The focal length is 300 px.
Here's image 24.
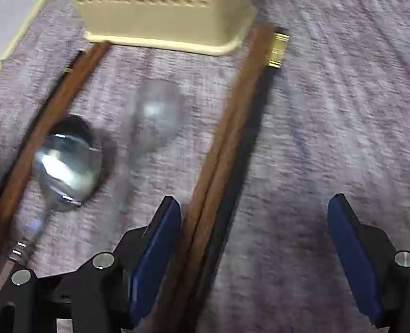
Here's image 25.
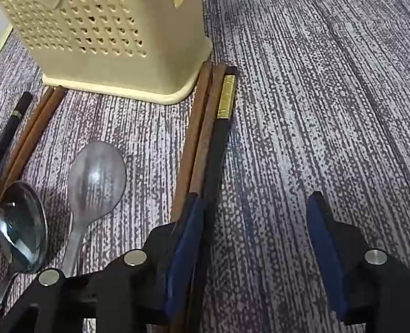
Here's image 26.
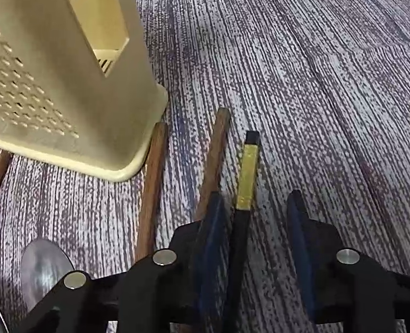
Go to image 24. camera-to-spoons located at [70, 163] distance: 133 mm
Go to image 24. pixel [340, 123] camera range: 142 mm
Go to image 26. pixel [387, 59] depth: 159 mm
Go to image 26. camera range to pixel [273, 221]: 126 mm
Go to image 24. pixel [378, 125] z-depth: 137 mm
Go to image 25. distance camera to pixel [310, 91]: 162 mm
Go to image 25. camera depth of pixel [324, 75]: 166 mm
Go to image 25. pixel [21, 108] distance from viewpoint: 201 mm
